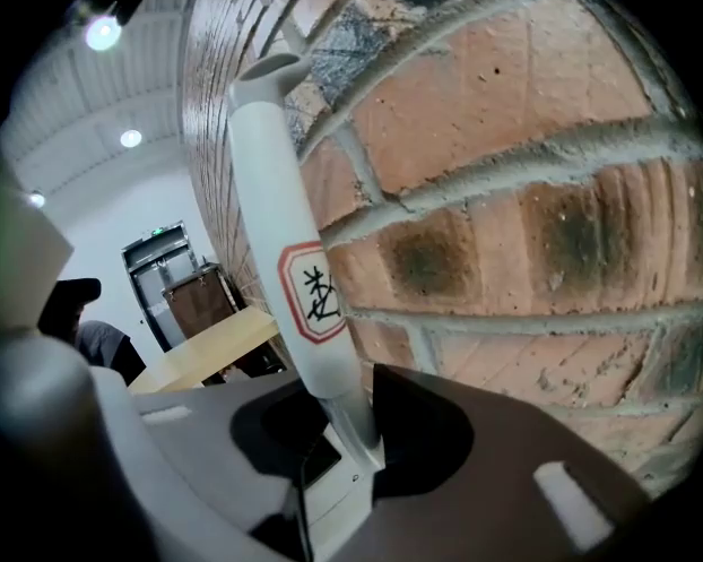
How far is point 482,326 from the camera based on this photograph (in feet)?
0.200

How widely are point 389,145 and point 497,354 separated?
0.327ft

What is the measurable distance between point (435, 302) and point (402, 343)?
41 mm

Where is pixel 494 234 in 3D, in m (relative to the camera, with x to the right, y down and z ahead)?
(0.047, -0.015, 0.046)

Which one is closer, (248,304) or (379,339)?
(379,339)

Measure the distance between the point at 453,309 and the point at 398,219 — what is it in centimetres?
4.6

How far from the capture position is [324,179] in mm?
87

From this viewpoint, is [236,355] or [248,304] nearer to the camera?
[236,355]

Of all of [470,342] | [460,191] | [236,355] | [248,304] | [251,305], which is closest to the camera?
[460,191]

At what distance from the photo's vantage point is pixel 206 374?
274 mm

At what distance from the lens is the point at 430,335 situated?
0.084 m

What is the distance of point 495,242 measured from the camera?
0.046 meters

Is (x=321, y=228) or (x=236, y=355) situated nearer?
(x=321, y=228)

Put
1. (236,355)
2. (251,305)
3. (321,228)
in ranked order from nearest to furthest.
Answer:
1. (321,228)
2. (236,355)
3. (251,305)

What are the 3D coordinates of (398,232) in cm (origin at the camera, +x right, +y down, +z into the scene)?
(2.1, -2.1, 7.2)

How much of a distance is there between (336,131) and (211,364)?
44.6cm

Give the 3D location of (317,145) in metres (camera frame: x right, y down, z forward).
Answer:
(-0.019, -0.074, 0.079)

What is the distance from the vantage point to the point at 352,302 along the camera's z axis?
0.404 ft

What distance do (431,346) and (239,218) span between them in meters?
0.345

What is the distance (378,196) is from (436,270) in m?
0.041

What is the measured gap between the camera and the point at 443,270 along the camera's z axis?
65 mm

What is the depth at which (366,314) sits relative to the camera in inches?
4.57

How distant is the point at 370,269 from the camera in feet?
0.311
